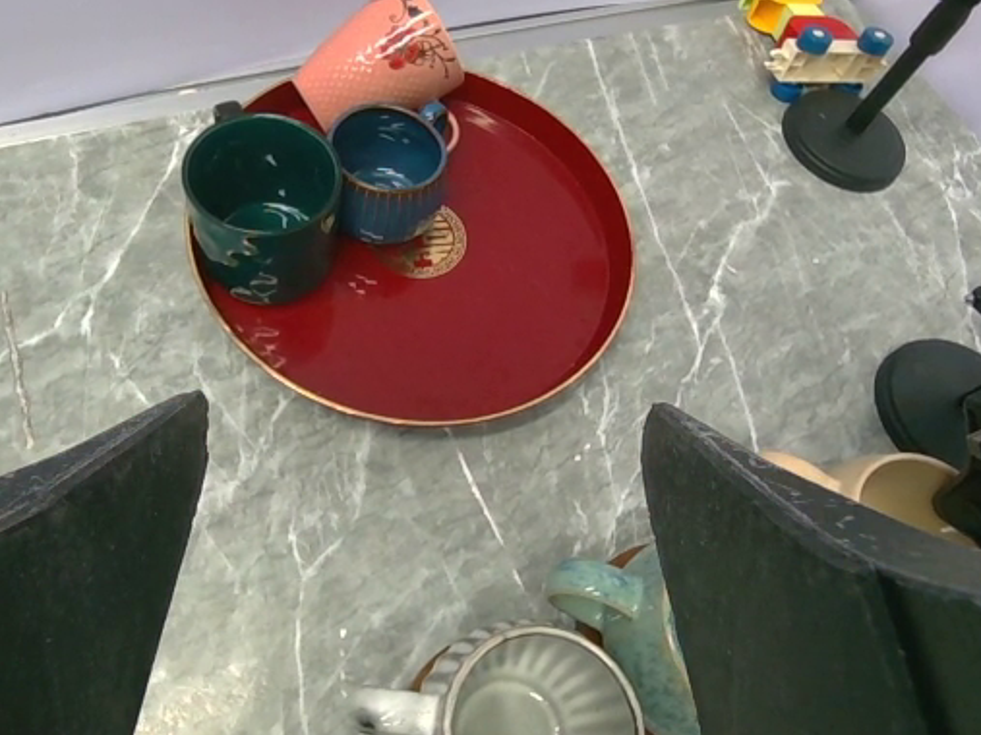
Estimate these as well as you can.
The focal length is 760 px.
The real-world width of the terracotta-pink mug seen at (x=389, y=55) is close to 67 millimetres.
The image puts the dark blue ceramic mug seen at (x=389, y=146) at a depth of 511 millimetres.
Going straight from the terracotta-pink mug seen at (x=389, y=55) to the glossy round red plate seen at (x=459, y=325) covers 186 millimetres.
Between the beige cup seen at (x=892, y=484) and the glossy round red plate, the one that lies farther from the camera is the glossy round red plate.
